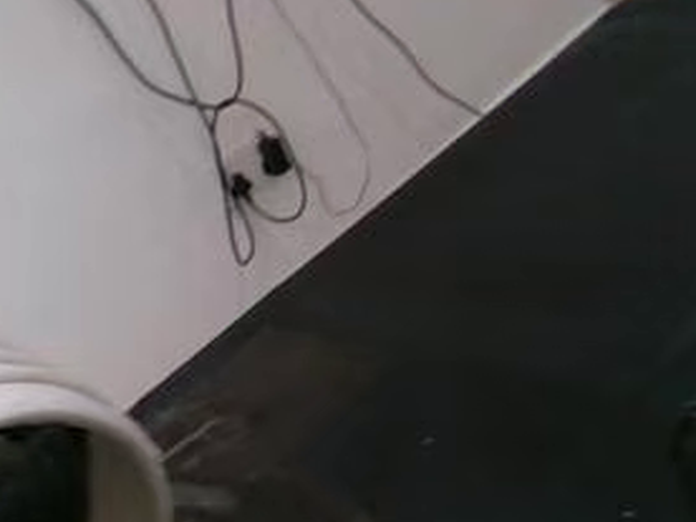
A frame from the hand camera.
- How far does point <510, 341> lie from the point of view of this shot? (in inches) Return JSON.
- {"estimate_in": 11}
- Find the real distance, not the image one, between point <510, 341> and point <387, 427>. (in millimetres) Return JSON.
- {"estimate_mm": 43}
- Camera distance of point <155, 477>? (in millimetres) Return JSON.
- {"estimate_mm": 110}
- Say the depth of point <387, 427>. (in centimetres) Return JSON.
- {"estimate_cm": 26}
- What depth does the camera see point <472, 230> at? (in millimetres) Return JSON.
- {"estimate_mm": 339}
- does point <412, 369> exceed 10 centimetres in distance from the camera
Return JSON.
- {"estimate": true}
